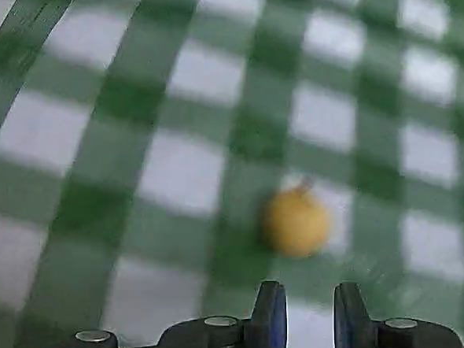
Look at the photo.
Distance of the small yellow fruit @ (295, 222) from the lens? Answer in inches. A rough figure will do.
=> Maybe 9in.
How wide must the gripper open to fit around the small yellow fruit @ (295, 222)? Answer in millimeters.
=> About 29mm, judging by the image.
